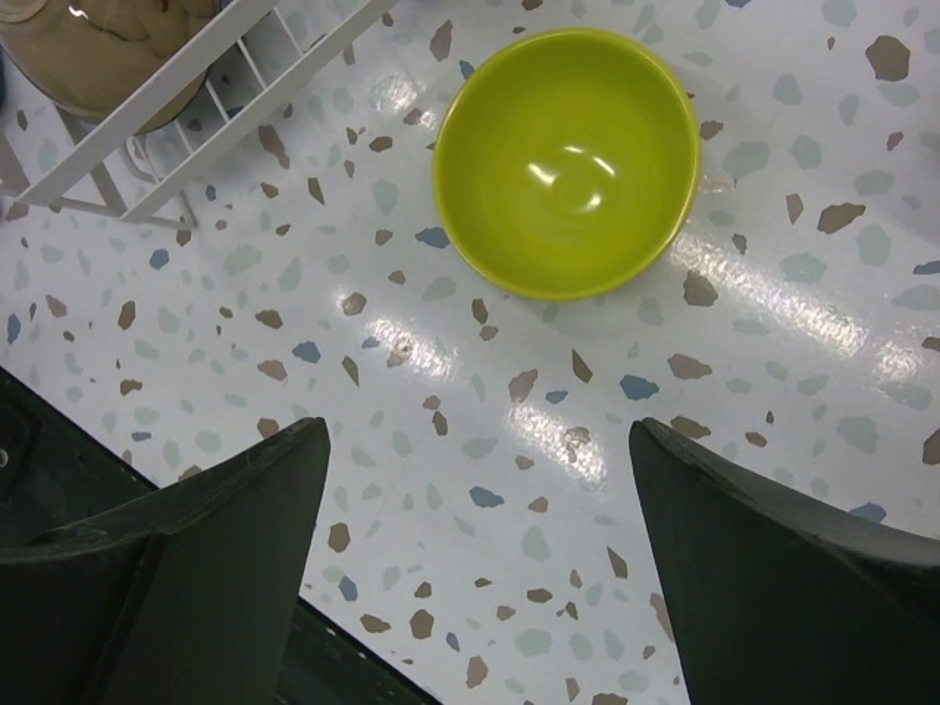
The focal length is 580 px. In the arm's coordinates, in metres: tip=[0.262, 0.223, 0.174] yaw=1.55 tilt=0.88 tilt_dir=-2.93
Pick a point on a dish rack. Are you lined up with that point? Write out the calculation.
Dish rack: at (99, 147)
Going straight down, the gripper lands at: (563, 387)
Gap right in the image: about -0.185 m
Gap up in the image: about 0.107 m
Image right, in the arm's axes = (cos(yaw), sin(yaw)) = (cos(1.55), sin(1.55)) = (0.021, 1.000)
Image up, in the arm's axes = (-sin(yaw), cos(yaw)) = (-1.000, 0.021)
Move = gap right * image right + gap up * image up = -0.185 * (0.021, 1.000) + 0.107 * (-1.000, 0.021) = (-0.111, -0.183) m
Target = tip + move = (0.262, 0.223) + (-0.111, -0.183) = (0.151, 0.040) m
Length of the move = sqrt((-0.111)^2 + (-0.183)^2) = 0.214 m
Lined up (within 0.02 m)? 0.214 >= 0.02, so no
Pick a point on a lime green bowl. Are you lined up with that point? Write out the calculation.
Lime green bowl: at (569, 147)
Going straight down, the gripper lands at: (563, 387)
Gap right in the image: about 0.006 m
Gap up in the image: about 0.115 m
Image right, in the arm's axes = (cos(yaw), sin(yaw)) = (cos(1.55), sin(1.55)) = (0.021, 1.000)
Image up, in the arm's axes = (-sin(yaw), cos(yaw)) = (-1.000, 0.021)
Move = gap right * image right + gap up * image up = 0.006 * (0.021, 1.000) + 0.115 * (-1.000, 0.021) = (-0.115, 0.008) m
Target = tip + move = (0.262, 0.223) + (-0.115, 0.008) = (0.147, 0.231) m
Length of the move = sqrt((-0.115)^2 + 0.008^2) = 0.115 m
Lined up (within 0.02 m)? 0.115 >= 0.02, so no
